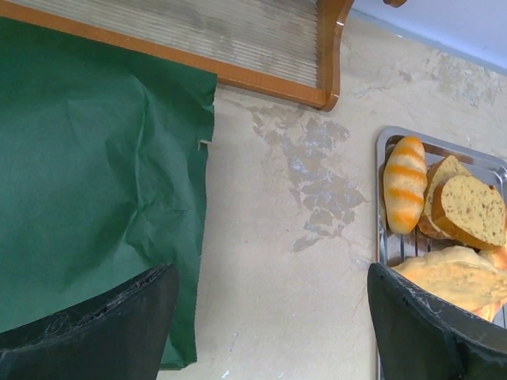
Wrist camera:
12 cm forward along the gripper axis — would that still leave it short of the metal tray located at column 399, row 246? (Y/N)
Y
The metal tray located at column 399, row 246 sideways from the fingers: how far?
right 14.1 cm
